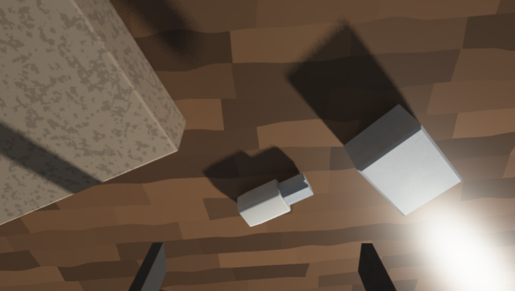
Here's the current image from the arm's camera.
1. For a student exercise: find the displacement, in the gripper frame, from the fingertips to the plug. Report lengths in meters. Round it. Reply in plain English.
Move 0.01 m right, 0.01 m up and 0.03 m forward.
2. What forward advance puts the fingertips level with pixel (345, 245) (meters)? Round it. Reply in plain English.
0.06 m in the pointing direction.
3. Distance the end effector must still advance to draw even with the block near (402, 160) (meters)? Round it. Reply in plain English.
It's 0.02 m.
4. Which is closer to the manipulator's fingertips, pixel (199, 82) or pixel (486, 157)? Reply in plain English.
Go with pixel (199, 82).
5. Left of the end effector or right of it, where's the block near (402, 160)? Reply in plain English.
Right, that's it.
